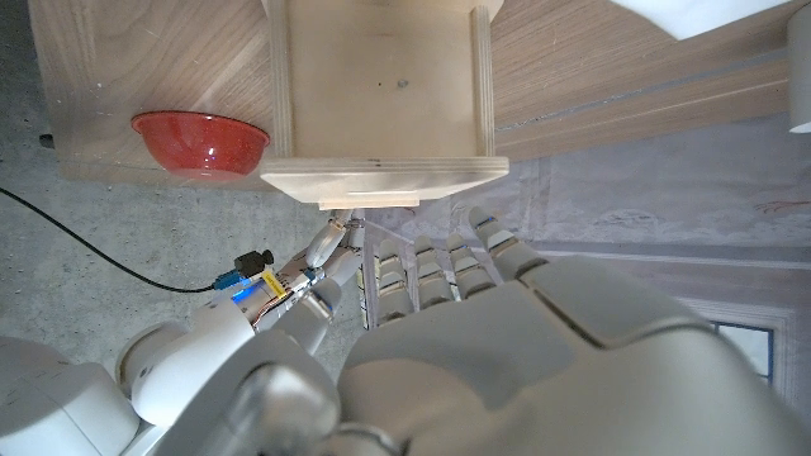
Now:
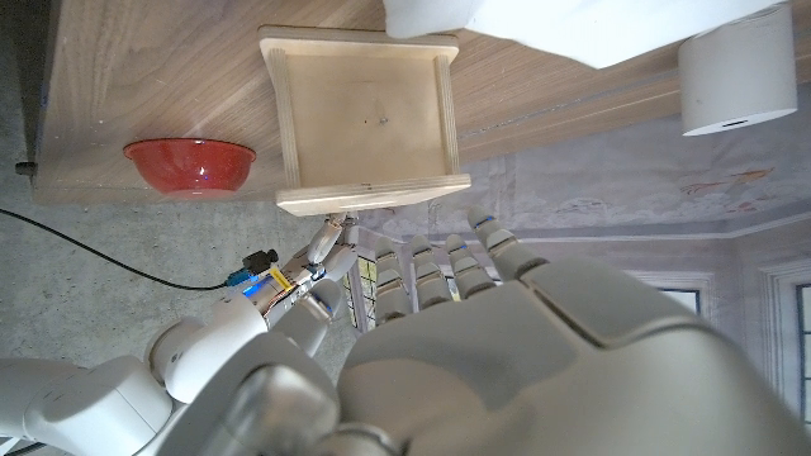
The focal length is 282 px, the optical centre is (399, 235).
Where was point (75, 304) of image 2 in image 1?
[93, 280]
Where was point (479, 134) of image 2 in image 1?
[514, 130]
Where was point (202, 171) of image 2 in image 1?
[210, 151]
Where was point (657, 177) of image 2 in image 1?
[724, 192]
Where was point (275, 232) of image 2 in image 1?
[293, 225]
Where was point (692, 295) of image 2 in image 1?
[764, 335]
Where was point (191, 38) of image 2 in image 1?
out of view
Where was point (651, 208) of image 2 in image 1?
[716, 227]
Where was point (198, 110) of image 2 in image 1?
[201, 77]
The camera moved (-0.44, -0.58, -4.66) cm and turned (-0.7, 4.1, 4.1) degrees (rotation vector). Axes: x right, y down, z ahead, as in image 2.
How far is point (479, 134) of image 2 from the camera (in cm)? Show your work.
In image 1: (514, 130)
Lens distortion: small, but non-square pixels can throw off triangulation
Estimated depth ≈ 51.3 cm
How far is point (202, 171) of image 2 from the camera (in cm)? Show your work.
In image 1: (210, 151)
Lens distortion: small
Without the rotation = (210, 151) rotated by (0.7, -4.1, -4.1) degrees = (172, 158)
Parallax in x = 172 − 202 = -30 px
Pixels from centre = 172 − 399 = -227 px
Depth = (focal length × move right − pixels from centre × move ahead) ÷ parallax = (282 × (-0.44) − (-227) × (-4.66)) ÷ (-30) = (-124.08 − 1057.82) ÷ (-30) = -1181.9 ÷ (-30) = 39.4 cm
